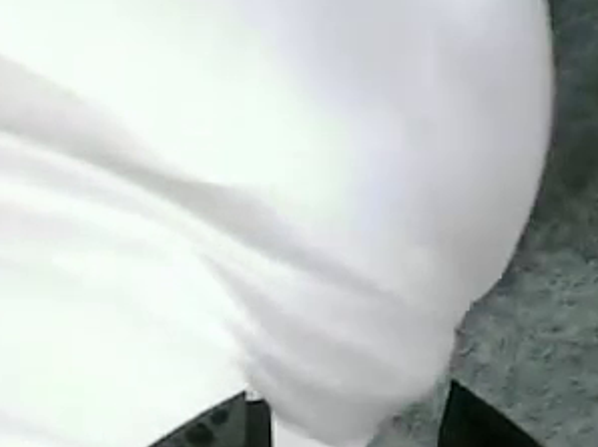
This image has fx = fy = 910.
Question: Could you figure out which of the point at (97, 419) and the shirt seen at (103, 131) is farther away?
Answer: The point at (97, 419) is the more distant one.

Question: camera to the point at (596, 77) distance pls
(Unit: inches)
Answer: About 5.0 inches.

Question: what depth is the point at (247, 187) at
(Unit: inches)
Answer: The depth is 5.5 inches.

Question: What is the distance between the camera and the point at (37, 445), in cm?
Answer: 18.1 centimetres from the camera.

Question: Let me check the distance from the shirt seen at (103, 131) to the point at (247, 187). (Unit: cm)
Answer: The distance is about 2.3 centimetres.

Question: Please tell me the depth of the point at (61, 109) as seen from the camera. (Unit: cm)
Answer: That's 13.8 centimetres.

